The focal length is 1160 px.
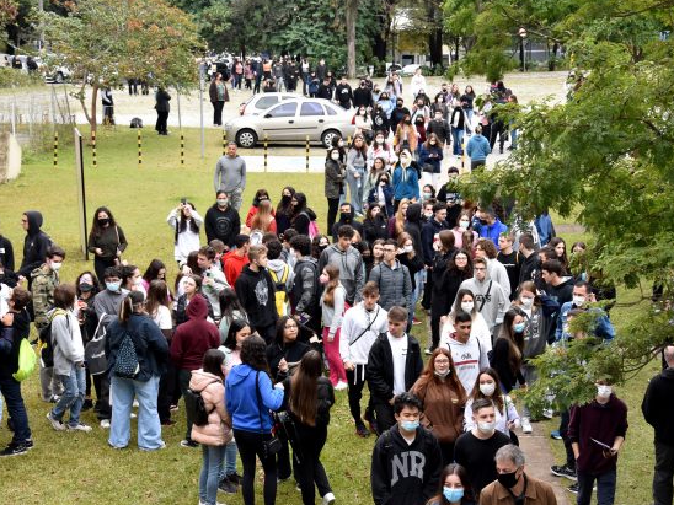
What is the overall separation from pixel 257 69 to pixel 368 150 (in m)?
28.4

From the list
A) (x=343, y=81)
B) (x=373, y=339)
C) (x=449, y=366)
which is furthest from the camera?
(x=343, y=81)

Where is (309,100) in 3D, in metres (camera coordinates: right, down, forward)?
(-0.80, -4.42, 33.58)

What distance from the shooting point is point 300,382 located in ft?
31.9

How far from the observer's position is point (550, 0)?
35.2ft

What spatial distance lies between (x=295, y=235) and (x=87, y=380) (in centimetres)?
315

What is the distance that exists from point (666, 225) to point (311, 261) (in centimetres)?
624

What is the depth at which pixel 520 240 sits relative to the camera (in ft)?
48.0

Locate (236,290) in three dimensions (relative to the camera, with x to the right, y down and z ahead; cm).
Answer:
(-114, 44, 1323)

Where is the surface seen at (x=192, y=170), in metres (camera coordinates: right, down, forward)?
(-3.80, -2.17, 30.54)

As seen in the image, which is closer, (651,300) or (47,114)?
(651,300)

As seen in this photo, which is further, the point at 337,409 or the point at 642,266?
the point at 337,409

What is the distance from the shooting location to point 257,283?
13.2 meters

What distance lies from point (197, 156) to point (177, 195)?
6.48m

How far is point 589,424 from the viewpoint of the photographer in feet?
31.6

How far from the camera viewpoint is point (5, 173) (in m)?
27.9

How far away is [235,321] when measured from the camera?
10716mm

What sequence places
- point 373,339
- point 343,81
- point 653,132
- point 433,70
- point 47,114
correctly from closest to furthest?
point 653,132, point 373,339, point 47,114, point 343,81, point 433,70

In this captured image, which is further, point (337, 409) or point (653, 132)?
point (337, 409)

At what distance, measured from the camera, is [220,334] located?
40.0 ft

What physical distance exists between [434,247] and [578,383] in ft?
24.1

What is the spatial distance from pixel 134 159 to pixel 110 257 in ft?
54.0

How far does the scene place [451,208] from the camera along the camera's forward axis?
18.3 metres
